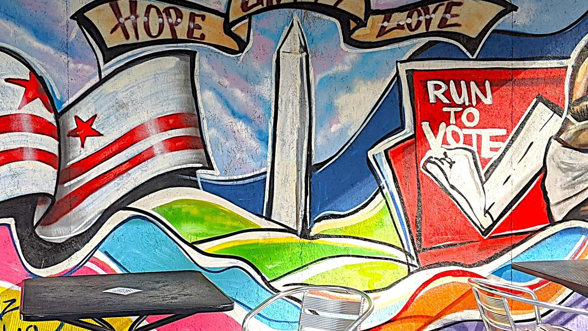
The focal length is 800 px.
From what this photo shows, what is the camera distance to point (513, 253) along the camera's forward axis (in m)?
4.93

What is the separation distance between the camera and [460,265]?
4.85 meters

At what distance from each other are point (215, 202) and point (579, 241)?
2.28 meters

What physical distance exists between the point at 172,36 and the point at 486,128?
1944 mm

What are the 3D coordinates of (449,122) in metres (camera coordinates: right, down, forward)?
(0.92, -0.25, 4.81)

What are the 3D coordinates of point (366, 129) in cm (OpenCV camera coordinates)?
(42, -21, 470)

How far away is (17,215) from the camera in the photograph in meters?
4.24

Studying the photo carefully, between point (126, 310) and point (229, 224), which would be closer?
point (126, 310)

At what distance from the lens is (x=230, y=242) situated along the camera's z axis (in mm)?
4520

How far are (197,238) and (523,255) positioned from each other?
2.01 metres

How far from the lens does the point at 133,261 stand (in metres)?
4.40

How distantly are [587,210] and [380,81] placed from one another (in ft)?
5.08

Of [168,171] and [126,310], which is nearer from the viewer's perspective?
[126,310]

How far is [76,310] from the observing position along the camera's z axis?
3.50 meters

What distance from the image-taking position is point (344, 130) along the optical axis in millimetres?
4660

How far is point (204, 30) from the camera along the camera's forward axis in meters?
4.46

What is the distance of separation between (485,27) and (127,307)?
2712mm

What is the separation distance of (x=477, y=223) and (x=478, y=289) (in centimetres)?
63

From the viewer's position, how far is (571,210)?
4995 millimetres

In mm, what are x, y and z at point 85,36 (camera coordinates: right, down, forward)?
(-1139, -705, 4305)
